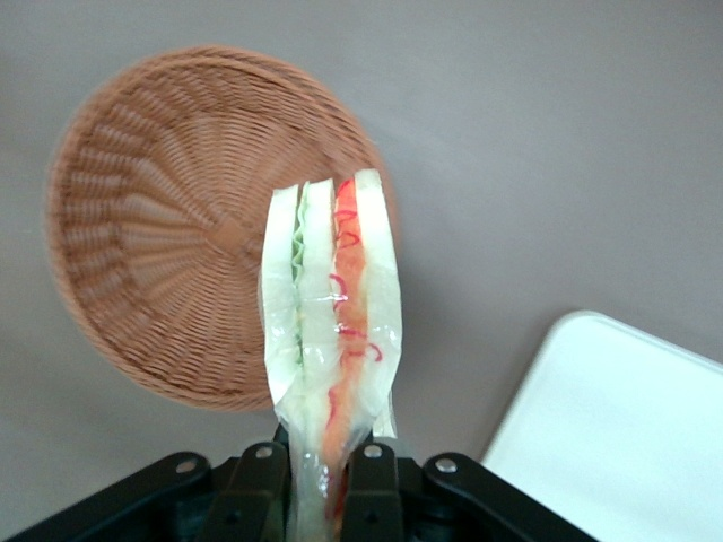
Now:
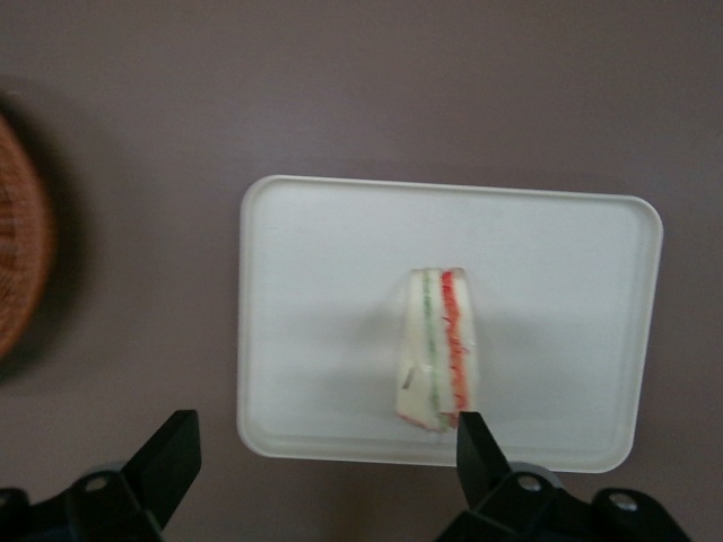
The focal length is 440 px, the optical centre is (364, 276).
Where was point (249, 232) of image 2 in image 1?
[545, 349]
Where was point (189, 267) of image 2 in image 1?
[473, 359]
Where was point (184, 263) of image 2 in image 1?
[470, 354]
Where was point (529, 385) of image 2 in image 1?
out of view
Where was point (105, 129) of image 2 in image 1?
[451, 206]
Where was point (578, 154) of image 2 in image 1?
out of view
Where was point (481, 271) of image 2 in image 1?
out of view
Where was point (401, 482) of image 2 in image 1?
out of view
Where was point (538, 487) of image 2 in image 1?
on the gripper
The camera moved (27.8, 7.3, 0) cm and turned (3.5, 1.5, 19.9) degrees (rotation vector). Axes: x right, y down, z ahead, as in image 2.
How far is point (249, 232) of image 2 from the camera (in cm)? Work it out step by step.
In image 1: (545, 349)
Lens distortion: small
Without the rotation = (545, 349) rotated by (-3.5, -1.5, -19.9) degrees = (552, 311)
Parallax in x = 552 - 249 = 303 px
Pixels from centre = 552 - 364 = 188 px
Depth = (focal length * move right - pixels from centre * move ahead) / parallax = (440 * 27.8 - 188 * 0) / 303 = (12232 - 0) / 303 = 12232 / 303 = 40.4 cm
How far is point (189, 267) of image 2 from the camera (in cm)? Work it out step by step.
In image 1: (473, 359)
Lens distortion: small
Without the rotation = (473, 359) rotated by (-3.5, -1.5, -19.9) degrees = (489, 345)
Parallax in x = 489 - 189 = 300 px
Pixels from centre = 489 - 364 = 125 px
Depth = (focal length * move right - pixels from centre * move ahead) / parallax = (440 * 27.8 - 125 * 0) / 300 = (12232 - 0) / 300 = 12232 / 300 = 40.8 cm
